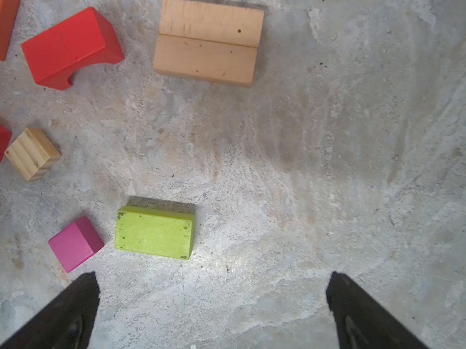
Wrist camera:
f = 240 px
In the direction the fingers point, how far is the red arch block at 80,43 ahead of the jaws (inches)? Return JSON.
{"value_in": 4.9}
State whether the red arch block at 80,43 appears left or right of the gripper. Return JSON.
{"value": "left"}
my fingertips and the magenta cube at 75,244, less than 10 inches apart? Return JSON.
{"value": true}
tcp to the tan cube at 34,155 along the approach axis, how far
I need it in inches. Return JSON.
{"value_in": 4.5}
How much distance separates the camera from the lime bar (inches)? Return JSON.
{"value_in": 7.5}
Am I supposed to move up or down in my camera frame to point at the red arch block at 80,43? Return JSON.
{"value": "up"}
